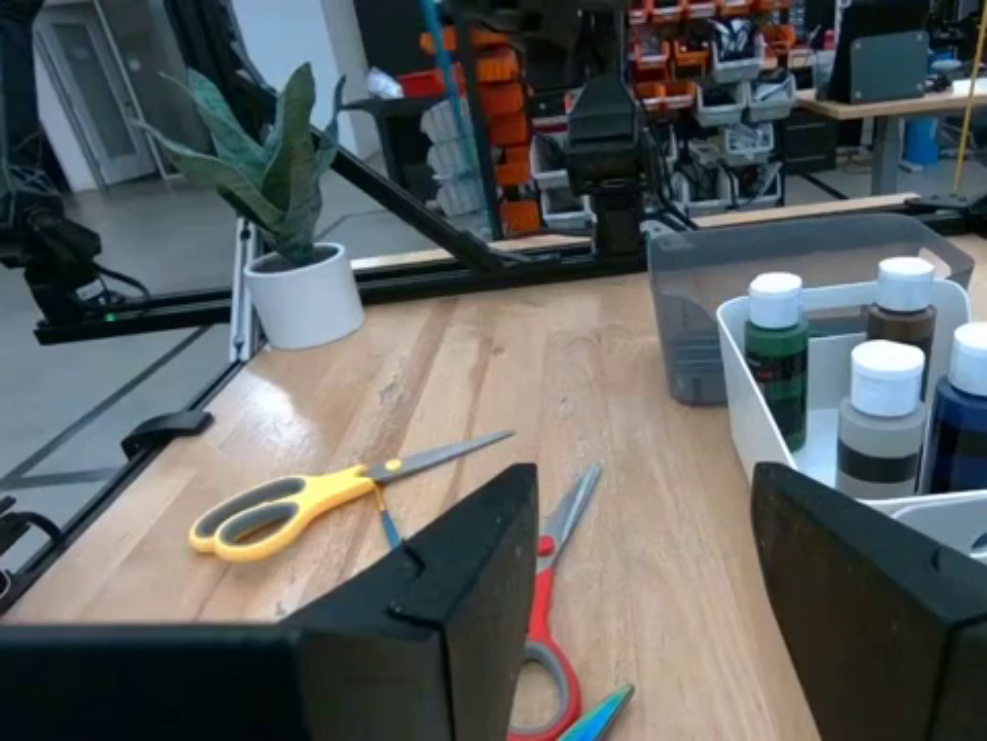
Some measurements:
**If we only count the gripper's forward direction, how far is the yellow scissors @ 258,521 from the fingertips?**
About 224 mm along the axis.

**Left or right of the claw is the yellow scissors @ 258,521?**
I'd say left.

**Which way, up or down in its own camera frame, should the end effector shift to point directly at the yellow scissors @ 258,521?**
That's a move down.

